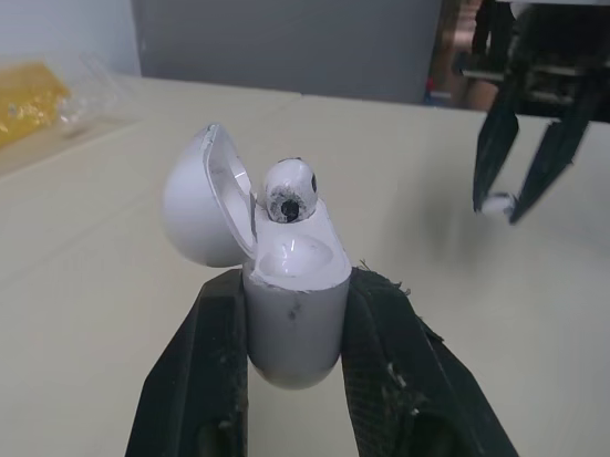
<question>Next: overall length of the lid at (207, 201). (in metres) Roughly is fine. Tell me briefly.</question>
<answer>Approximately 0.03 meters.</answer>
